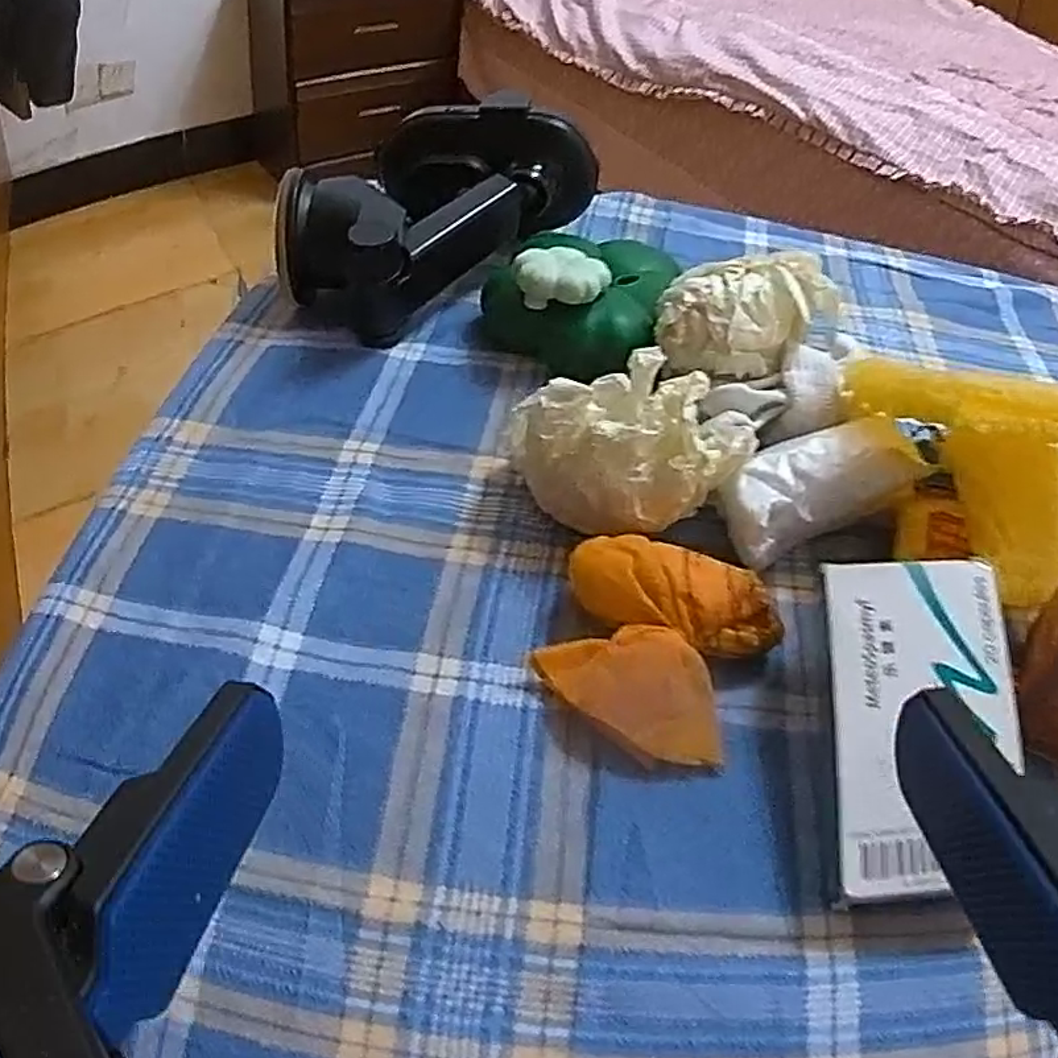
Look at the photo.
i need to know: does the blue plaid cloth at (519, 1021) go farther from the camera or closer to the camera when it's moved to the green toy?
farther
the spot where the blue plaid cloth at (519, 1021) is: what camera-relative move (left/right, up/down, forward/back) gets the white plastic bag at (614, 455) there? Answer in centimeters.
2.2 left, 12.6 down and 8.7 back
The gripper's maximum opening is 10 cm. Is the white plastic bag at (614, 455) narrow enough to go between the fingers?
yes
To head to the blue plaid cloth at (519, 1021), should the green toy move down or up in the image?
down
